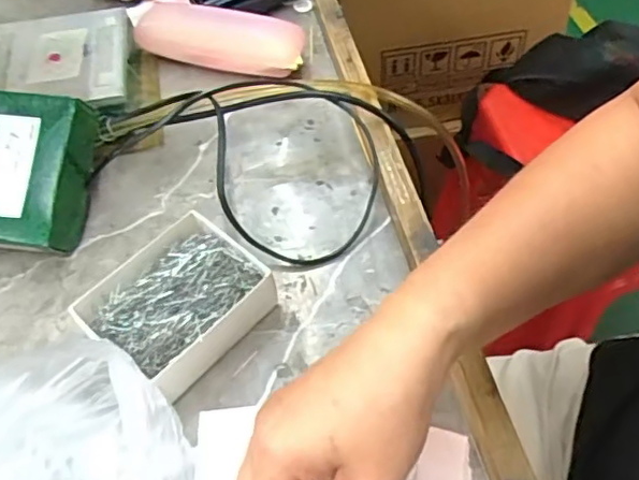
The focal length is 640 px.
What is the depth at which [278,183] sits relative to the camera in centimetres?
49.2

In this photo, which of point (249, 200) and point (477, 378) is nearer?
point (477, 378)

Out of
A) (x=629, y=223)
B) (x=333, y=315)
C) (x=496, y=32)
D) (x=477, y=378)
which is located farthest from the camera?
(x=496, y=32)

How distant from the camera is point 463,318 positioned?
0.29 meters

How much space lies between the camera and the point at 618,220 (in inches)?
12.87

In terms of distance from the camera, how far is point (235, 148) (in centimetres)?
51.5

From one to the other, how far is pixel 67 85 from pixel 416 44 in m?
0.48

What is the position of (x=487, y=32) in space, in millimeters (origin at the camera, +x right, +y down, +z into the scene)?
(220, -272, 824)

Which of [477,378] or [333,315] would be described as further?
[333,315]

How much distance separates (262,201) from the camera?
0.48m

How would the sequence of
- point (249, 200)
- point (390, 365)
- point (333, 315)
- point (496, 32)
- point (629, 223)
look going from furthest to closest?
point (496, 32) → point (249, 200) → point (333, 315) → point (629, 223) → point (390, 365)

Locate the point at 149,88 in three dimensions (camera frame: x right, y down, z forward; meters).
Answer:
(-0.150, -0.134, 0.561)

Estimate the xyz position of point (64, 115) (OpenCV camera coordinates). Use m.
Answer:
(-0.175, -0.086, 0.437)

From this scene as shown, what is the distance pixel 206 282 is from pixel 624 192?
0.24m

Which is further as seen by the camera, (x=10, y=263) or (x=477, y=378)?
(x=10, y=263)

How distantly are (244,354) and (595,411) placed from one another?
0.731ft

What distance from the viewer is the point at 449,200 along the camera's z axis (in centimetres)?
89.6

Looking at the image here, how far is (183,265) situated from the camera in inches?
15.79

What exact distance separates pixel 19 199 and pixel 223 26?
0.23 m

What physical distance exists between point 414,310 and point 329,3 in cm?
36.8

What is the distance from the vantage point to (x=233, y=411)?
388 mm

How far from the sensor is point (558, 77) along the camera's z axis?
703 mm

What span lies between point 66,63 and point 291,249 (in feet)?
0.80
